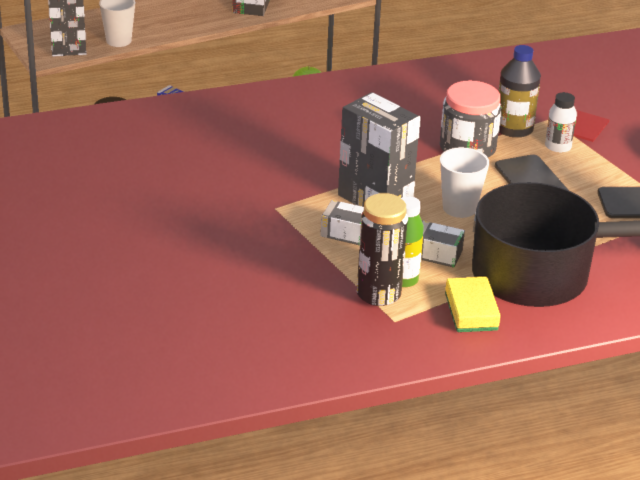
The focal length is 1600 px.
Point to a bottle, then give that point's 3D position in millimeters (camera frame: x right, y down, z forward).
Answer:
(519, 93), at (313, -230, 2510)

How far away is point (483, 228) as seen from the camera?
218.0 centimetres

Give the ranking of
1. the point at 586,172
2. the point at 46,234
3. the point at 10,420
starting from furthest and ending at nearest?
the point at 586,172 > the point at 46,234 > the point at 10,420

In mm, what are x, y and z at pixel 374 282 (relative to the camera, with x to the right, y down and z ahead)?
(74, 57, 2156)

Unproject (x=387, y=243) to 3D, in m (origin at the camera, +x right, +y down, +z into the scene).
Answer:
(0.089, 0.005, 2.117)

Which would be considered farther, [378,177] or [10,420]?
[378,177]

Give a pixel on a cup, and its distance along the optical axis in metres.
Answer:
(462, 180), 2.318 metres

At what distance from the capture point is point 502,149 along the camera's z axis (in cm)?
252.7

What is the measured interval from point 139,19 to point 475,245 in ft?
4.475

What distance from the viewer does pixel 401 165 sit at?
2319mm

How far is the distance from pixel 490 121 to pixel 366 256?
42.3 cm

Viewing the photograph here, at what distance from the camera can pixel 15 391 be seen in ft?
6.615

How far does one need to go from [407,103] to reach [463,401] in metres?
0.899

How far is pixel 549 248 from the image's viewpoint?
2304 mm

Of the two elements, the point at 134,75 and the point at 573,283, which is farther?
the point at 134,75

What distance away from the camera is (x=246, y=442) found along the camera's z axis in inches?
125.81

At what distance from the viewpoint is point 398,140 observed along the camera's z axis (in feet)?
7.495

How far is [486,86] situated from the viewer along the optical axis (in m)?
2.486

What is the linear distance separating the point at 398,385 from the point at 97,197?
595 mm
